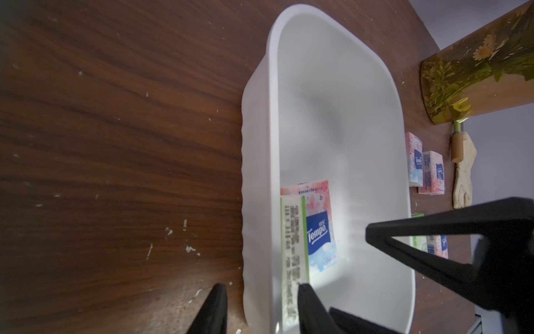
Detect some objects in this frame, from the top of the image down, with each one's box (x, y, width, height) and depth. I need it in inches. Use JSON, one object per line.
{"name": "white plastic bin", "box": [242, 5, 173, 329], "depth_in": 8.5}
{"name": "beige oven mitt", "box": [453, 131, 24, 78], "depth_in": 19.2}
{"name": "Tempo tissue pack", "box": [405, 132, 18, 55], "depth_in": 11.4}
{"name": "Tempo tissue pack", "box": [418, 151, 27, 44], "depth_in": 13.0}
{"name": "Tempo tissue pack", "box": [281, 181, 57, 95], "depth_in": 6.5}

